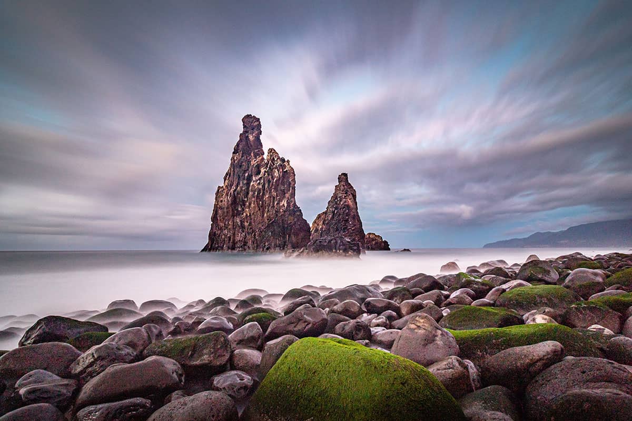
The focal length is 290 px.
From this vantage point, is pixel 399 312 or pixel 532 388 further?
pixel 399 312

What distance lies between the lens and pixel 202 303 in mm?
7770

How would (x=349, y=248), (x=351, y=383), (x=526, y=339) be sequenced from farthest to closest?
(x=349, y=248), (x=526, y=339), (x=351, y=383)

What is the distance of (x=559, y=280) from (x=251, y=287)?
1041cm

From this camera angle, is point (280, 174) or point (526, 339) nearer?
point (526, 339)

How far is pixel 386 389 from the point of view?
189 cm

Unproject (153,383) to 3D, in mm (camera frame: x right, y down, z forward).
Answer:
(-1529, 1628, 2705)

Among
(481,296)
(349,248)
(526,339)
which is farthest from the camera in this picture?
(349,248)

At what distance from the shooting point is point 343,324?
4.29 meters

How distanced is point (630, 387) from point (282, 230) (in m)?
53.1

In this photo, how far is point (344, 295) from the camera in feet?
21.7

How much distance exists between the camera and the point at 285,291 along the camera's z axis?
11273mm

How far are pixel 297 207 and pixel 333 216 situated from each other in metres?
12.6

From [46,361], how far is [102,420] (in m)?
1.71

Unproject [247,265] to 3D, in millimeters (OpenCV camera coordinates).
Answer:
(-5253, 4239, 22141)

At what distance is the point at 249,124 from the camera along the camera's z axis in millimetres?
75625

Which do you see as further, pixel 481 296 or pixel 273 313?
pixel 481 296

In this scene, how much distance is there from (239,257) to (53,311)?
111 feet

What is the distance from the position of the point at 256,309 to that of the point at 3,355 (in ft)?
10.7

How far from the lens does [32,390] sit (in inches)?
104

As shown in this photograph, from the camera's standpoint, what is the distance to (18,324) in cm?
639

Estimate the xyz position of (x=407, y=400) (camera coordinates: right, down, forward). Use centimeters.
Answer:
(59, 122, 185)

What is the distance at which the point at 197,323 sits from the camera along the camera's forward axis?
4.94 m
